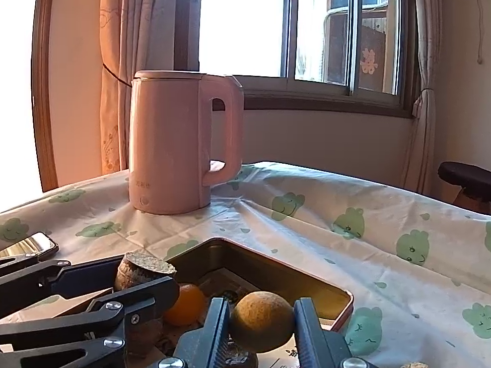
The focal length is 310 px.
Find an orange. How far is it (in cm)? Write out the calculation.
Location: (186, 305)
Edge pixels: (178, 327), (198, 286)
Apparent size = sqrt((198 - 178)**2 + (327 - 286)**2) = 46 px
Actual size ~ 3.8 cm
Depth = focal length * actual size / apparent size = 310 * 3.8 / 46 = 25.6 cm
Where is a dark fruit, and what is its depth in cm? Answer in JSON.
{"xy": [241, 365], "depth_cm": 18.7}
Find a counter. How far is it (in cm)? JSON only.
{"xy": [429, 273], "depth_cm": 31.7}
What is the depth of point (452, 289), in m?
0.293
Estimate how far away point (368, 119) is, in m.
1.741
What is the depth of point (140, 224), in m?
0.410
